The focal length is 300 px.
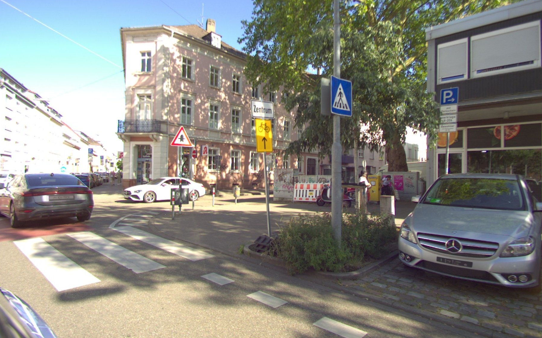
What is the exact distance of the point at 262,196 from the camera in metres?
26.2

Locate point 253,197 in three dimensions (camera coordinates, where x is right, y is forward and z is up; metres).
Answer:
(-1.52, 25.34, -2.35)

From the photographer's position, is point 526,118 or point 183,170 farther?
point 183,170

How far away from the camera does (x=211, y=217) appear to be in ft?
36.4

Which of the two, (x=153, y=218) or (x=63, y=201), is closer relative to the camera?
(x=63, y=201)

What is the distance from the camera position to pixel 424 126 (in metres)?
7.08

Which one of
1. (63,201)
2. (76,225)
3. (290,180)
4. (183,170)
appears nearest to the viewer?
(63,201)

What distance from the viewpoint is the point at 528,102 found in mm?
8558

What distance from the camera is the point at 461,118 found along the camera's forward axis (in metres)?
7.81

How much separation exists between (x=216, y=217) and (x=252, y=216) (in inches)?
51.5

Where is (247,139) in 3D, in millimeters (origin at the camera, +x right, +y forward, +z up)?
(-2275, 28692, 2778)

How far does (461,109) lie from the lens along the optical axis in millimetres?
7842

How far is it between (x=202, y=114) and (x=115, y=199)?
936 cm

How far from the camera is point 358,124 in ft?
18.7

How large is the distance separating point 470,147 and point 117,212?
14.4 m

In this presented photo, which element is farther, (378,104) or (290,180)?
(290,180)

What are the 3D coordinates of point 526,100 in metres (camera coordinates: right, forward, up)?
(8.58, 10.17, 2.24)

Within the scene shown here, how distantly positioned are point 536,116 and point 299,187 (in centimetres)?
962

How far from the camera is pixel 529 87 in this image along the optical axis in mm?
10146

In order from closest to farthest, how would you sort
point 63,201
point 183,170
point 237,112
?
point 63,201 < point 183,170 < point 237,112

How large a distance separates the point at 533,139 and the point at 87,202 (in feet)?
46.1

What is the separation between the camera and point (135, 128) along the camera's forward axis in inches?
883

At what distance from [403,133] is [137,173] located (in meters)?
21.0
